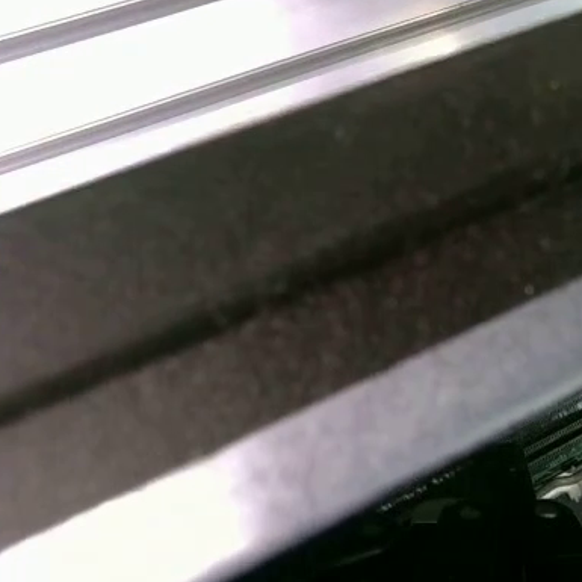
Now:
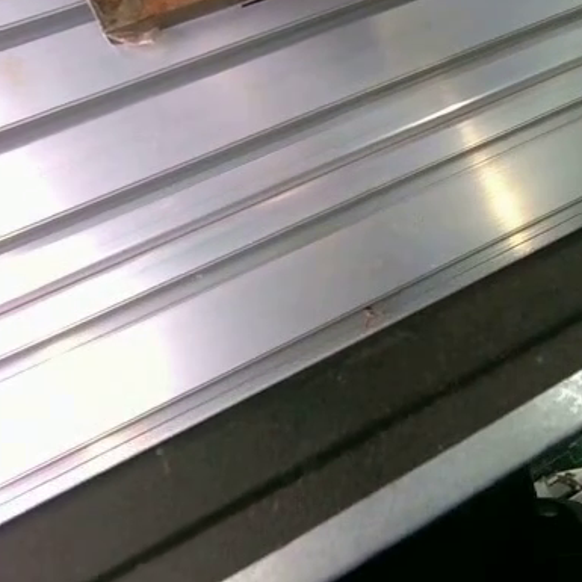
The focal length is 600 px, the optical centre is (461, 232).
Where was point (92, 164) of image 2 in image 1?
[75, 89]
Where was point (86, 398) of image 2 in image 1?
hidden
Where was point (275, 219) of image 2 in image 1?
hidden
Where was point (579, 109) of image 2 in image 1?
out of view
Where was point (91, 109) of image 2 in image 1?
[78, 30]
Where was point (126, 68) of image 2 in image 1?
out of view
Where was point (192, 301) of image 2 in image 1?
hidden
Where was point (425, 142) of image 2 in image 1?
hidden
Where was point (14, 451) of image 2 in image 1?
out of view
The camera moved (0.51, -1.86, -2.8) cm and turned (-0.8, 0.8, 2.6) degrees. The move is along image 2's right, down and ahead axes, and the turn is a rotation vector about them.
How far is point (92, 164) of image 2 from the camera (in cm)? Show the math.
Same point in image 1: (75, 89)
Lens distortion: small
Corrected for the turn = (75, 89) rotated by (0.8, -0.8, -2.6) degrees = (55, 97)
Parallax in y = 97 - 164 = -67 px
Pixels from centre = 97 - 232 = -135 px
Depth = (focal length * move down - pixels from centre * move ahead) / parallax = (600 * (-1.86) - (-135) * (-2.8)) / (-67) = (-1116 - 378) / (-67) = -1494 / (-67) = 22.3 cm
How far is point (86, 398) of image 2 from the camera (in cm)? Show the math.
Same point in image 1: hidden, so can't triangulate
Estimated depth ~ 20.6 cm
